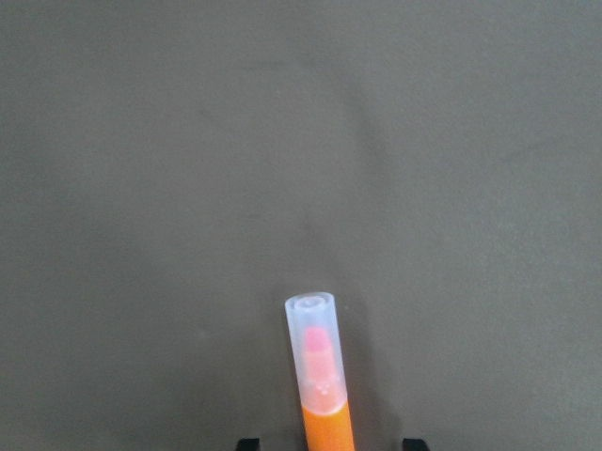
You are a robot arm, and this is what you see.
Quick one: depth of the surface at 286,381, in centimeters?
15.3cm.
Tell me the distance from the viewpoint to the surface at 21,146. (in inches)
5.3in.
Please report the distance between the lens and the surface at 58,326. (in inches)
5.7in.
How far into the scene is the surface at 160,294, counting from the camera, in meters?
0.145m.
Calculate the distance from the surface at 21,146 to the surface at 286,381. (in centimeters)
11.5cm.
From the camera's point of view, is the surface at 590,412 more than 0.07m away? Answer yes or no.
Yes.
